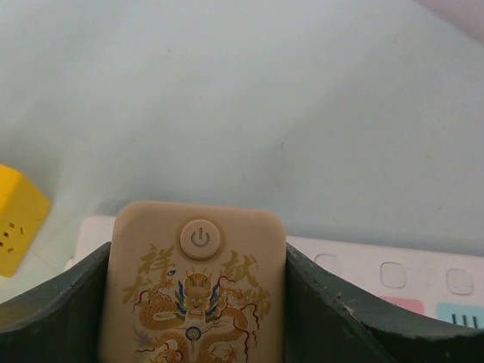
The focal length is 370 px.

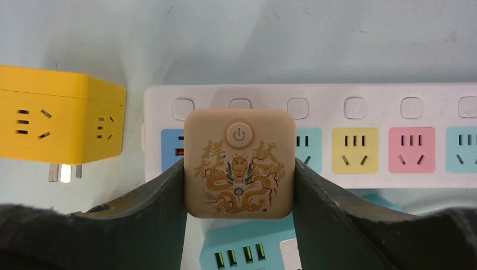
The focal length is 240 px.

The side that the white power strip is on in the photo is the right.
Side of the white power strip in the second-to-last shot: right.
